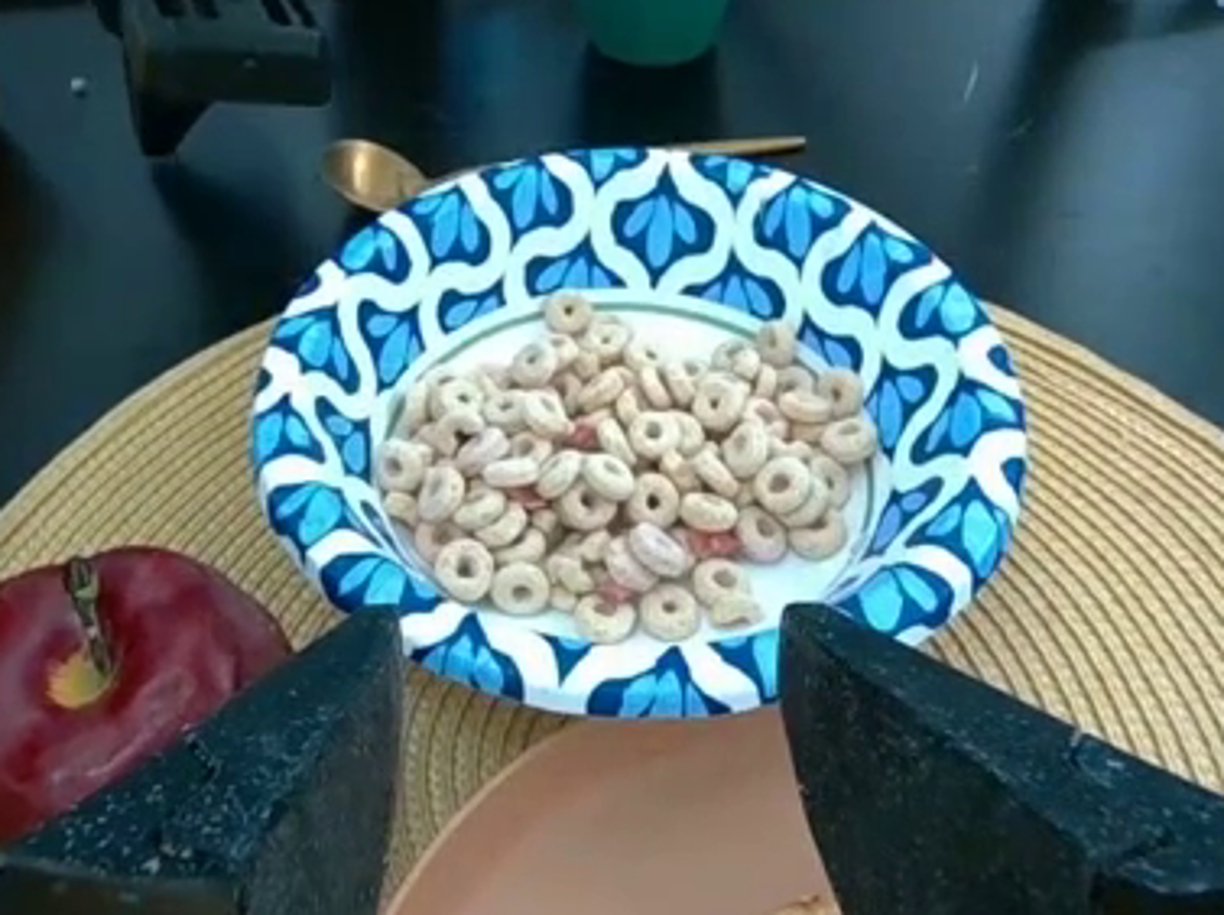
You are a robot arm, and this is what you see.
- Confirm or deny: the blue-and-white dish near x=706, y=244 is wider than 340 millimetres. Return a boolean.
- false
- Guess how far the blue-and-white dish near x=706, y=244 is from the lens. Use a full sentence.
- The camera depth at the blue-and-white dish near x=706, y=244 is 311 millimetres.
- What's the distance from my viewpoint to the small red apple near x=115, y=644? Use a full sentence.
- The image puts the small red apple near x=115, y=644 at a depth of 174 millimetres.
- the spoon near x=368, y=170 vs the woven board near x=1183, y=618, which is further away
Use a full sentence.
- Of the spoon near x=368, y=170 and the woven board near x=1183, y=618, the one with the larger depth is the spoon.
